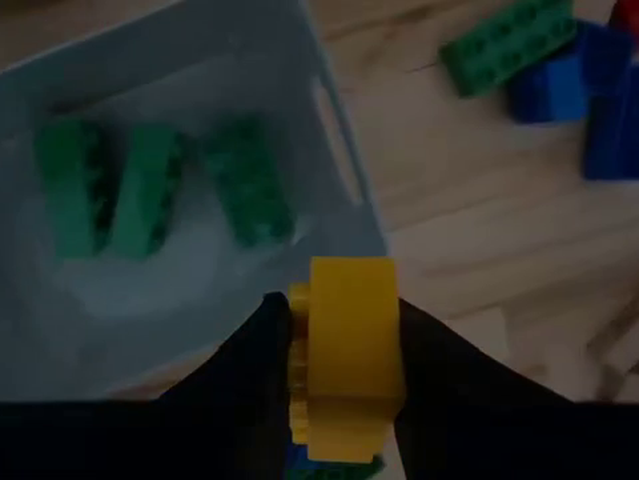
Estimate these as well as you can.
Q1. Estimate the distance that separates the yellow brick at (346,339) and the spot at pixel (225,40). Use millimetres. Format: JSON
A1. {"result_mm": 178}

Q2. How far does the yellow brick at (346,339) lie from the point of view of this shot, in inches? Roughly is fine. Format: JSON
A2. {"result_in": 3}

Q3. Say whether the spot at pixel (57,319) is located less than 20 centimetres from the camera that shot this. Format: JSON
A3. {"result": false}

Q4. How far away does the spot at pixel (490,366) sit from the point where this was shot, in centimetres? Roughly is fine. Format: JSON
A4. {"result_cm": 7}

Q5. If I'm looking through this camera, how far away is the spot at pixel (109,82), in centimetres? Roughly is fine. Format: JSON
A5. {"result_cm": 19}

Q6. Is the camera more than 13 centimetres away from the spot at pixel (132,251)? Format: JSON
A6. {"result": true}

